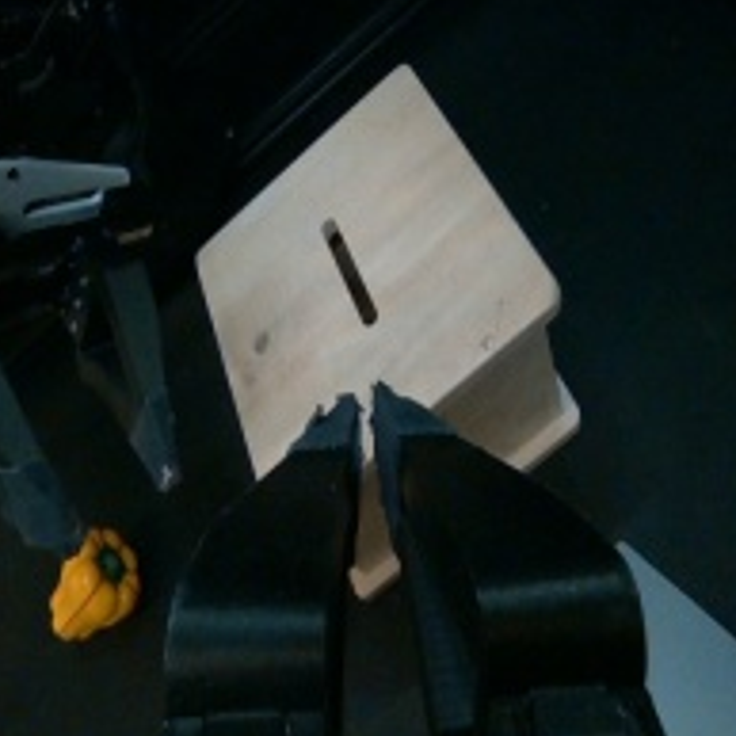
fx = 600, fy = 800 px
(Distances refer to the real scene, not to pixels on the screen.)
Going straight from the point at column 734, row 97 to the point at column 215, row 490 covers 0.391 m.
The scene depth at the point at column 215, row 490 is 0.428 m.
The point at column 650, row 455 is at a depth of 0.317 m.
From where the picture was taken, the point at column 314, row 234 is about 0.329 m away.
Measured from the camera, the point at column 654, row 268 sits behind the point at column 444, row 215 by 0.060 m.
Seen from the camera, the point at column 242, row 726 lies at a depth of 0.071 m.
